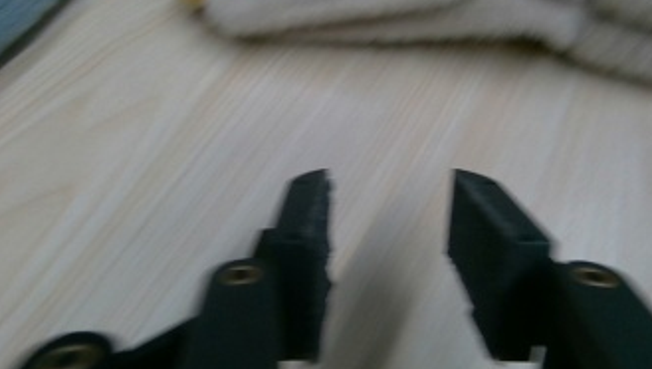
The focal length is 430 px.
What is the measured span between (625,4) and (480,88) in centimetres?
5.6

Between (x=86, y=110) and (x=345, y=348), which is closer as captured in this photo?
(x=345, y=348)

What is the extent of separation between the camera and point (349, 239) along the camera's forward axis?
133 millimetres

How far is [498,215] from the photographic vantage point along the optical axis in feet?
0.254

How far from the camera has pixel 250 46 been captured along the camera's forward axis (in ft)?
0.549

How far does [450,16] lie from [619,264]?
10.2 centimetres

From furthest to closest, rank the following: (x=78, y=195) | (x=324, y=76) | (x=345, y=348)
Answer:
(x=324, y=76)
(x=78, y=195)
(x=345, y=348)

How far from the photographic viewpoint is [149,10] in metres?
0.176

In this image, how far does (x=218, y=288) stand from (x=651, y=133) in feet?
0.537

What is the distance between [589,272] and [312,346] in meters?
0.050

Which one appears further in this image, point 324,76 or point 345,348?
point 324,76

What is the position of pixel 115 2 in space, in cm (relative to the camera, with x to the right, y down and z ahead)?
(-8.4, -7.3, 17.7)

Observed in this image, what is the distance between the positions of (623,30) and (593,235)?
0.080 metres

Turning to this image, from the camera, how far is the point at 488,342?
0.256 ft

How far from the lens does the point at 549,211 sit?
0.137 meters

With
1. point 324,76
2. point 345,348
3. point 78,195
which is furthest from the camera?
point 324,76

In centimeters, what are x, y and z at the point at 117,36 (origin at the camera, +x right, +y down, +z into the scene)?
(-7.9, -5.7, 16.9)

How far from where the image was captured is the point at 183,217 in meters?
0.136

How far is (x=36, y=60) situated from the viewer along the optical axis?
163 millimetres

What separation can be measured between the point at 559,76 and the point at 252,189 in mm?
125

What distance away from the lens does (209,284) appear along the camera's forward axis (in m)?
0.069

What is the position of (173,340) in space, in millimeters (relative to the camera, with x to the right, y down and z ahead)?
(-23, 24, 68)

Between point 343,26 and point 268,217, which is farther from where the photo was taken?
point 343,26
